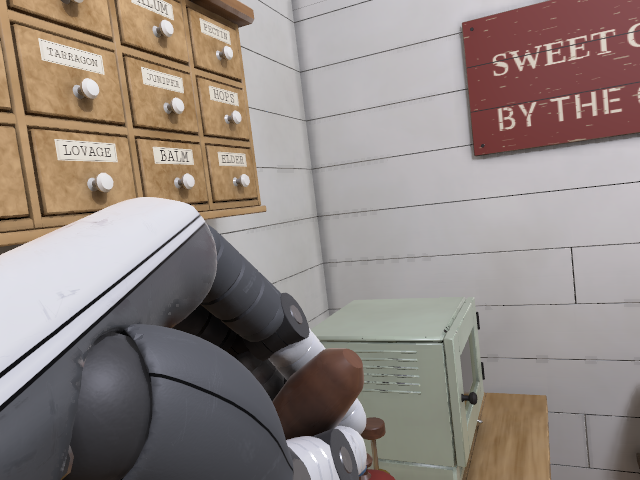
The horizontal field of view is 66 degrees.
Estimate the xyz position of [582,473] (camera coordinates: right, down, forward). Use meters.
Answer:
(0.723, 0.644, 1.346)

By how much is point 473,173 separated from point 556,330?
0.484 m

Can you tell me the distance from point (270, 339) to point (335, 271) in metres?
1.373

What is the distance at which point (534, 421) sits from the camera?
1179 millimetres

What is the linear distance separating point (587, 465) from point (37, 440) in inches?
62.74

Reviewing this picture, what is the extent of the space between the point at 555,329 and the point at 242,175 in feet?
3.285

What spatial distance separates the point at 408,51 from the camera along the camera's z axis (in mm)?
1400

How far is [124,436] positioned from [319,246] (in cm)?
148.1

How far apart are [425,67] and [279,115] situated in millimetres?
436

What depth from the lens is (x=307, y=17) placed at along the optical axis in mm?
1510

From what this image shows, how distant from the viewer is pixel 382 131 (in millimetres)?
1458

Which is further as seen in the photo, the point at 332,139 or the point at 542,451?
the point at 332,139

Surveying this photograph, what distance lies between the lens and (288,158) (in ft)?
4.664

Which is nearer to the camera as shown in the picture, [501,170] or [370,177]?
[501,170]

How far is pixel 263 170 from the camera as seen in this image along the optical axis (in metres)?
1.286

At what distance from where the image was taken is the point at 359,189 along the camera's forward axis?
150.8 centimetres

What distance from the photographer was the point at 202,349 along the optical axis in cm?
11.1

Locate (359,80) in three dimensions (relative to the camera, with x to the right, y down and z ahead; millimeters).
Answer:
(119, -479, 1468)

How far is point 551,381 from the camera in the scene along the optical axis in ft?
4.429

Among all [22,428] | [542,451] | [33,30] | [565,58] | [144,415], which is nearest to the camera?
[22,428]

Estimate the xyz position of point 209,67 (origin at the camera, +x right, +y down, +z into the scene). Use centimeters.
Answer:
(-17.2, -26.9, 76.1)

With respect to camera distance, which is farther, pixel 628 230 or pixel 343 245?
pixel 343 245

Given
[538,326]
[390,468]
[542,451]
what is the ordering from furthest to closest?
[538,326] > [542,451] > [390,468]
